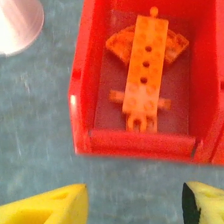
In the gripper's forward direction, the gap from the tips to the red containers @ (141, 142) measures 103 mm.
